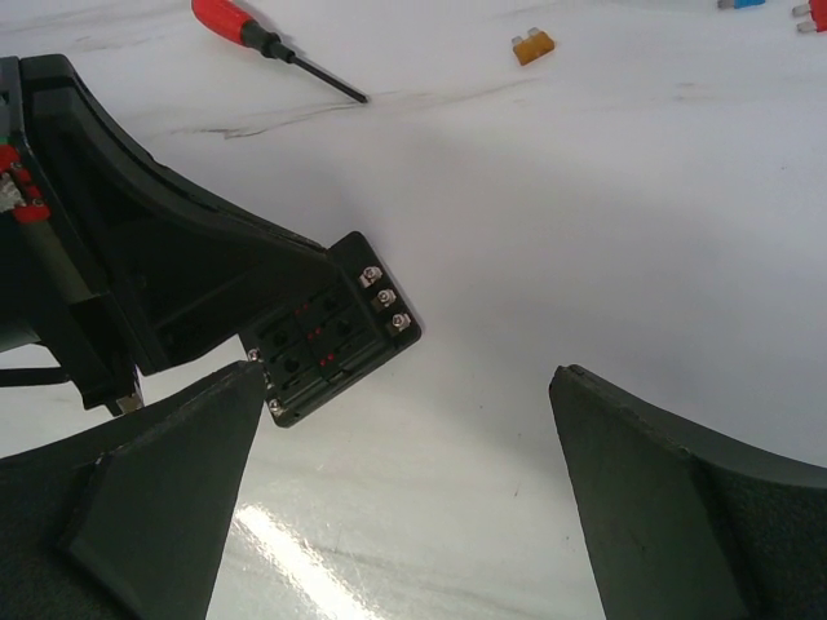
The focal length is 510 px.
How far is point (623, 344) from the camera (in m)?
0.21
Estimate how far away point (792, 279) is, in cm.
19.8
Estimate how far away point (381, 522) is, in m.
0.22
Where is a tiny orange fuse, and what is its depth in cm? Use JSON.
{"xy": [533, 48], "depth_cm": 26.7}
